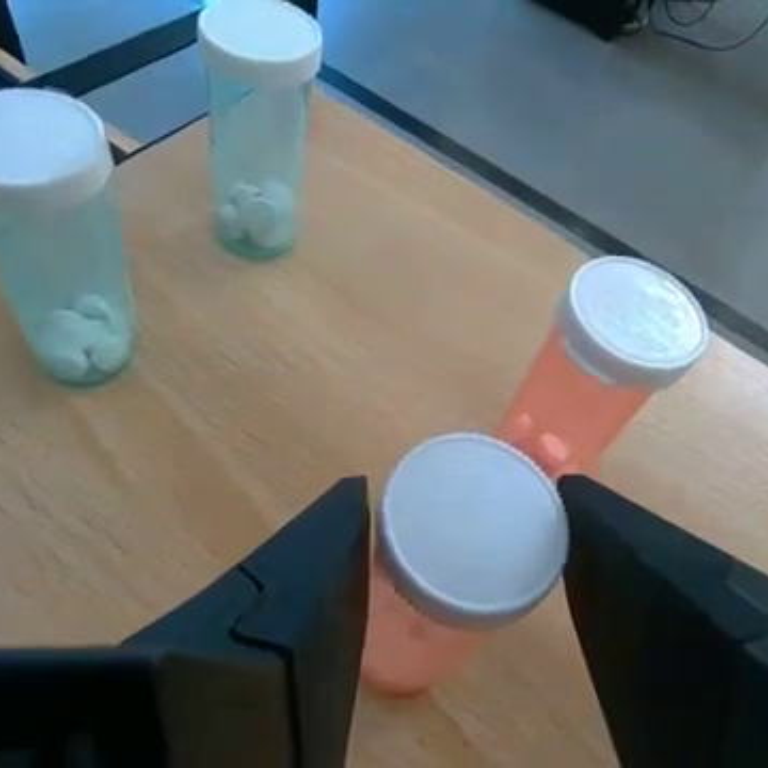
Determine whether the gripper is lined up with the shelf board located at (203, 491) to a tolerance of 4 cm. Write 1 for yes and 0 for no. 0
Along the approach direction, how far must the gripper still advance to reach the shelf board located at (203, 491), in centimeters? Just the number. 3.9
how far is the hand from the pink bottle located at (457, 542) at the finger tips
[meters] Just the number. 0.018
